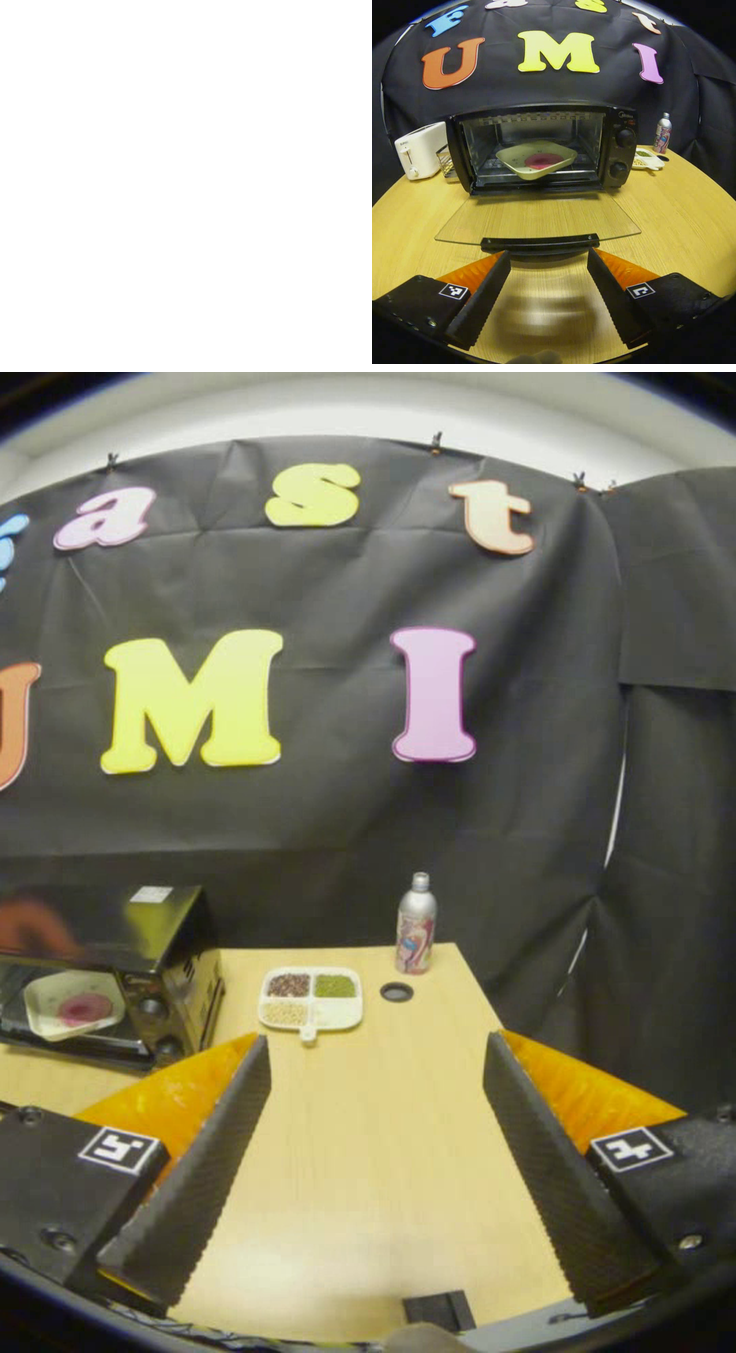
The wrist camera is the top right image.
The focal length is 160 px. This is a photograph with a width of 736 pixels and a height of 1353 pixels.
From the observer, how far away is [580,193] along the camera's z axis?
0.33 meters

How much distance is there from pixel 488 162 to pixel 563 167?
17.0cm

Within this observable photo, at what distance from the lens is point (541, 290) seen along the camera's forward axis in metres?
0.15

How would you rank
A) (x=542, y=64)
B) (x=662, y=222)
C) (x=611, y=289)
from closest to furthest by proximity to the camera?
1. (x=611, y=289)
2. (x=662, y=222)
3. (x=542, y=64)

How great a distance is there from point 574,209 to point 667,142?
19.74 inches

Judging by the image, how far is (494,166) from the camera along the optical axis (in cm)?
32.7

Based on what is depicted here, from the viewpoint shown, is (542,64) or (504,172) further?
(542,64)

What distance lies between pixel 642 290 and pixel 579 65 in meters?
0.75

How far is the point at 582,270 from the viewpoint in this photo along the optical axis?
0.593ft

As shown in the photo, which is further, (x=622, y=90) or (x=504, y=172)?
(x=622, y=90)

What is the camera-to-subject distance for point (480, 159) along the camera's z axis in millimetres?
317

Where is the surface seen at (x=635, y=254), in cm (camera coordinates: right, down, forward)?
(12.2, 12.1, 19.5)

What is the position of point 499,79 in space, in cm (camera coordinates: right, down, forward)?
(-20.8, -45.3, 47.8)

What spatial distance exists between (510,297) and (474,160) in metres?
0.27

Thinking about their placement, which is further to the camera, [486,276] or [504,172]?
[504,172]

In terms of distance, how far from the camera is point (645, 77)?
1.687 ft

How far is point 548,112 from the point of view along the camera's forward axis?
0.22 metres

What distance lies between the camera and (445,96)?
0.45 meters

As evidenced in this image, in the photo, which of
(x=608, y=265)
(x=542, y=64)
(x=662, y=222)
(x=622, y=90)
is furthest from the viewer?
(x=622, y=90)

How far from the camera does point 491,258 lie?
12.3cm

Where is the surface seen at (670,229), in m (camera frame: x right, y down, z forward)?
(0.214, 0.096, 0.227)

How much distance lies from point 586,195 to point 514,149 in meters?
0.20

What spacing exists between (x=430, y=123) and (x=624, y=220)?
0.78 m
